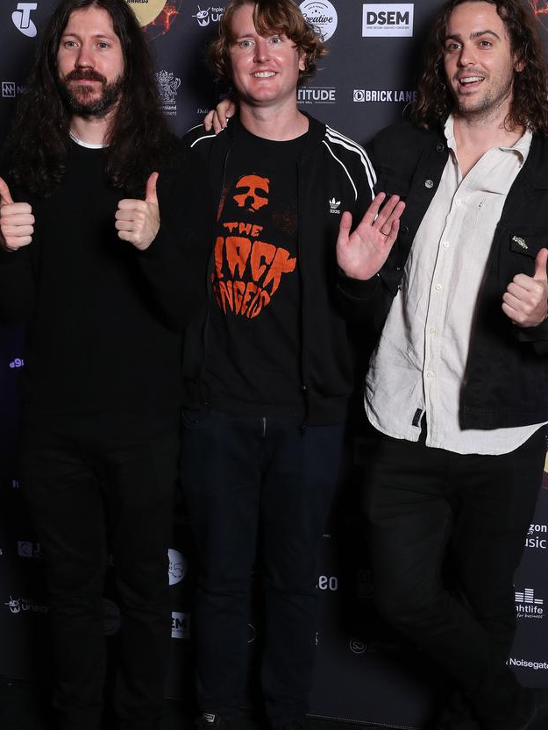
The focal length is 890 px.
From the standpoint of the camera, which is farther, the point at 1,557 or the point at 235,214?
the point at 1,557

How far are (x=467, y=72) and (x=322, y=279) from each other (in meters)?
0.58

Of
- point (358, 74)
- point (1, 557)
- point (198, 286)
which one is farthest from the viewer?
point (1, 557)

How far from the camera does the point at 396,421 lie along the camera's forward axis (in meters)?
2.14

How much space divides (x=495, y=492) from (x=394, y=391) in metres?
0.34

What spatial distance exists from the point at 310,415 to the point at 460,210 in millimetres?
610

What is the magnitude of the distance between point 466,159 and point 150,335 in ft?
2.81

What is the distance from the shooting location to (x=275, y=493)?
7.43 ft

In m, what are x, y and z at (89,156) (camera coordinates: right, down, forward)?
(-0.43, -0.49, 2.09)

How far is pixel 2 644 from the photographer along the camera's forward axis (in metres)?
2.93

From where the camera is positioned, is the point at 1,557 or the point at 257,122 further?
the point at 1,557

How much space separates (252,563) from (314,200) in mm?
963

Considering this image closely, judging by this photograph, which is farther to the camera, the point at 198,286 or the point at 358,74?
the point at 358,74

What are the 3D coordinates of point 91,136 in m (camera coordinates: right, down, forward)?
(-0.43, -0.54, 2.10)

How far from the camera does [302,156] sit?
2.17 m

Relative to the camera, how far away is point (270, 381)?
2.19m

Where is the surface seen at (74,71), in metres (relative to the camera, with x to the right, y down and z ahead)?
(-0.46, -0.67, 2.06)

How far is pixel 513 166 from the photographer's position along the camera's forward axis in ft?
6.75

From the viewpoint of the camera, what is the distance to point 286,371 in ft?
7.20

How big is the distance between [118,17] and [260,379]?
92cm

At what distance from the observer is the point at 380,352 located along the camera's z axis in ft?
7.26

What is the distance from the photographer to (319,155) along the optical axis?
2184 millimetres

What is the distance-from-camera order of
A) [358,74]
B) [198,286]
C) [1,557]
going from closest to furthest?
[198,286], [358,74], [1,557]
